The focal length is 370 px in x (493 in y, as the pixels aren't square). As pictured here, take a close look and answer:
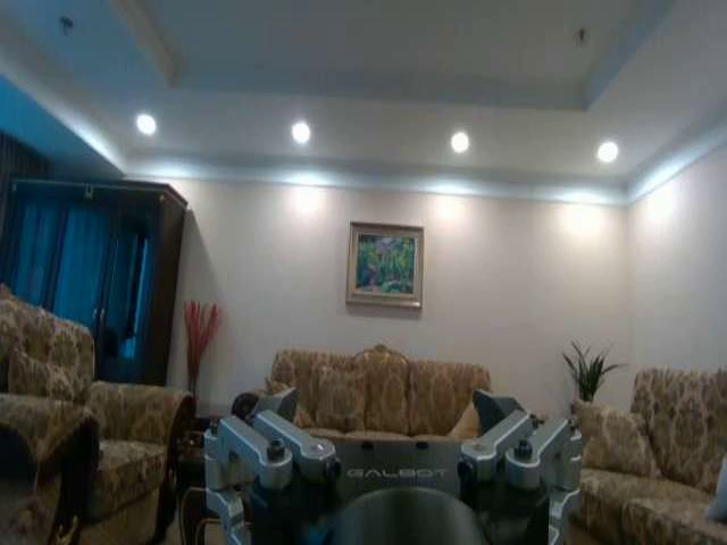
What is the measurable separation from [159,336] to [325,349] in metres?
1.626

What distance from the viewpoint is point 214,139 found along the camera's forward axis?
3.776 metres

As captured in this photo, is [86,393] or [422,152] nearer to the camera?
[86,393]

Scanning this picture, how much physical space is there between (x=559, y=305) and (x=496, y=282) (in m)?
0.647

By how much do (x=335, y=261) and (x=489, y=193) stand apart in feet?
5.660

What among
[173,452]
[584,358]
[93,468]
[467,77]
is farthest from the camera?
[584,358]

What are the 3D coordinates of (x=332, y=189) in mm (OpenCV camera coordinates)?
(-400, -727, 3974)

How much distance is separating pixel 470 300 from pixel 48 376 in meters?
3.309

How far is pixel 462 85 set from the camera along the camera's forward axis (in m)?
3.018

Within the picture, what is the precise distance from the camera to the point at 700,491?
6.268 feet

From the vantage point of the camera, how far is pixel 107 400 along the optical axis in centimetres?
224.4

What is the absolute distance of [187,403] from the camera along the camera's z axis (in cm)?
237.6

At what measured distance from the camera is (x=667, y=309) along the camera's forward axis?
3.246 m

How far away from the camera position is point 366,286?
381.1 centimetres

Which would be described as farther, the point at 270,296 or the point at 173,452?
the point at 270,296

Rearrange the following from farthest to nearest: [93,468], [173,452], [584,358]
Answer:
[584,358] > [173,452] > [93,468]

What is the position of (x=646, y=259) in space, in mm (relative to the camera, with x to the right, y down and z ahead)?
(2690, -140, 3549)

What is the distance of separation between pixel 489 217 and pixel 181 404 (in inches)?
122.95

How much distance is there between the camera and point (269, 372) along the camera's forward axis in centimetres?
366.8

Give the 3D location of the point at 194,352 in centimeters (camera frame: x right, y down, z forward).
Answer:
(-170.0, 53.9, 355.8)

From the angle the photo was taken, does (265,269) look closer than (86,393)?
No

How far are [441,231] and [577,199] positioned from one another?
1485 millimetres

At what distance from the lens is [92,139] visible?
3.493 meters
